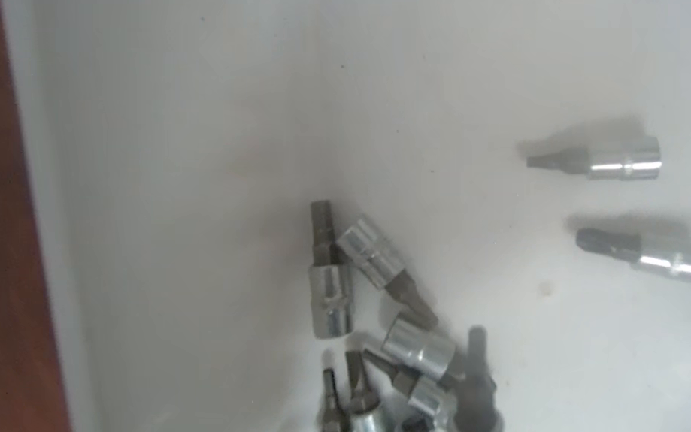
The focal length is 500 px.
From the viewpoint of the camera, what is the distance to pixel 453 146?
0.140 meters

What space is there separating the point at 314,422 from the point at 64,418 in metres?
0.082

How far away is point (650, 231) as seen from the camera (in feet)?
0.416

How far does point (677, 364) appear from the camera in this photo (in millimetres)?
131

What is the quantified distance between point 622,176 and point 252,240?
0.103 meters

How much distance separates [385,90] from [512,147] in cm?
3.9

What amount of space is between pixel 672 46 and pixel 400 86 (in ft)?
0.249

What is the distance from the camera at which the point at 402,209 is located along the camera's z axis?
146 mm

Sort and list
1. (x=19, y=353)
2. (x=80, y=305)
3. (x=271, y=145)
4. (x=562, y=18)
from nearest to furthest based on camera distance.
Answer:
1. (x=80, y=305)
2. (x=562, y=18)
3. (x=271, y=145)
4. (x=19, y=353)

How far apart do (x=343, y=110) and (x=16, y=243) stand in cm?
10.9

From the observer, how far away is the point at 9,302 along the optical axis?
189 mm

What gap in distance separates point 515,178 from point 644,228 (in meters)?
0.039

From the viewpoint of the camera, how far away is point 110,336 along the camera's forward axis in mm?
110

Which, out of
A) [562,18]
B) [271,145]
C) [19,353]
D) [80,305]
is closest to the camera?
[80,305]

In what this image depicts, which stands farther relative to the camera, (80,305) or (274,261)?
(274,261)

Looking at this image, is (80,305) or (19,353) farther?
(19,353)

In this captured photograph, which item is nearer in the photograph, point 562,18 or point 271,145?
point 562,18

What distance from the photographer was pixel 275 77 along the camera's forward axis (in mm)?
147

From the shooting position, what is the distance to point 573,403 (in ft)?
0.464

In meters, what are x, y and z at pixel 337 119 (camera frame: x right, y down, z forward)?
(-0.001, -0.026, 0.147)

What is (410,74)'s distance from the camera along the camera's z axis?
0.140m

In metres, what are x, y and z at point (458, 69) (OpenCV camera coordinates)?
(0.031, -0.038, 0.136)

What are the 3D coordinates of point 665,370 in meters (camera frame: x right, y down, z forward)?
(0.092, 0.043, 0.132)
